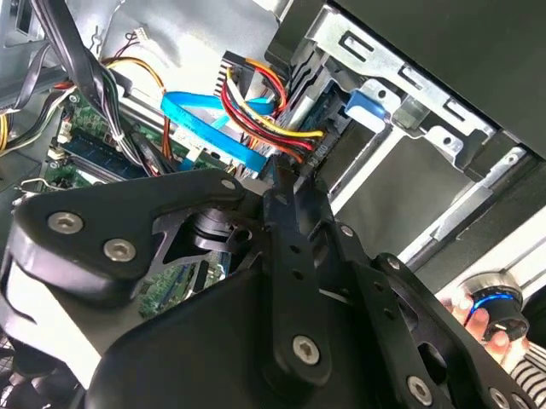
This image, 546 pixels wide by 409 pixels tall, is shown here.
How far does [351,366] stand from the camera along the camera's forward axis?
72mm

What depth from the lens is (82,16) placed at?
0.687ft

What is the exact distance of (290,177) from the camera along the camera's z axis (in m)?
0.139

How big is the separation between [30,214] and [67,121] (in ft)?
0.863

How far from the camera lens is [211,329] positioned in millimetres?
66

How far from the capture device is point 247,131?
0.151 metres

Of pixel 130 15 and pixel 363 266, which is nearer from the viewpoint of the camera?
pixel 363 266

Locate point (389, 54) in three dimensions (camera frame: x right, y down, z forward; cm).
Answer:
(4.1, -5.1, 11.5)

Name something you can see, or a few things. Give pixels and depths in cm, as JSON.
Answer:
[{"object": "black connector", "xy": [322, 152], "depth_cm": 14.7}]

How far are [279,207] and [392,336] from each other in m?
0.053

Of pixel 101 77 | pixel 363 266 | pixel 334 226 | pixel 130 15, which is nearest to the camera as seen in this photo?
pixel 363 266

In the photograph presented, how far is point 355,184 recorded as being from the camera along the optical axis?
15.8 cm

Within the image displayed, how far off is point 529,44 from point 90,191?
0.454 feet

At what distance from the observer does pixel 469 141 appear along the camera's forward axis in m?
0.138

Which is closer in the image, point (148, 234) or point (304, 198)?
point (148, 234)

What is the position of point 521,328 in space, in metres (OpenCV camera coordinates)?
(0.268, 0.135, 0.358)

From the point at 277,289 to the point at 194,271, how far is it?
0.881ft

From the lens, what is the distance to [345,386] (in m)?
0.067
